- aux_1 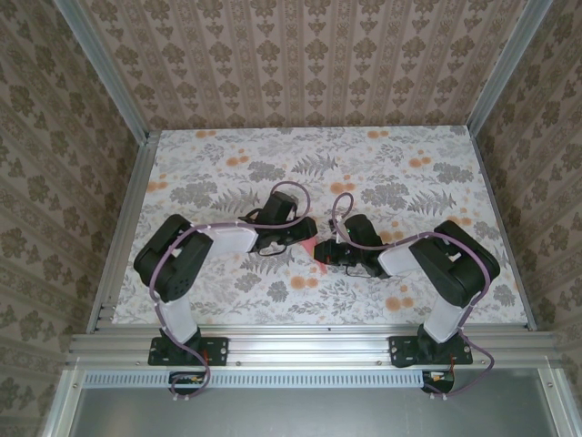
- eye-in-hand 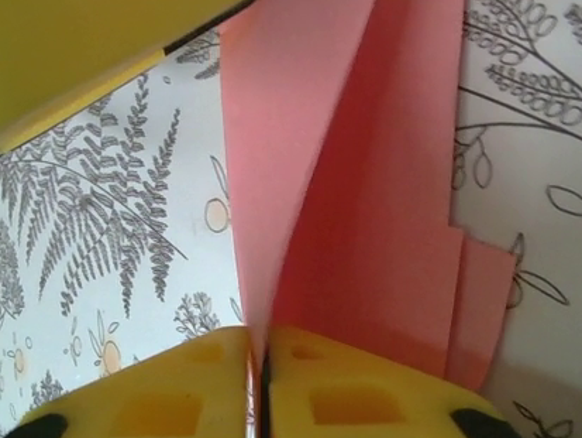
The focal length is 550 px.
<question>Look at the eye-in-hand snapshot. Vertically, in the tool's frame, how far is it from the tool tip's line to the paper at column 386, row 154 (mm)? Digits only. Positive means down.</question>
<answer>-31</answer>
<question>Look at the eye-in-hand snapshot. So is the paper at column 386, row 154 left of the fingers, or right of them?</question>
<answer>right</answer>
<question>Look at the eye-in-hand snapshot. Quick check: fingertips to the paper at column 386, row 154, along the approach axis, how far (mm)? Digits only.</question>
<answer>12</answer>
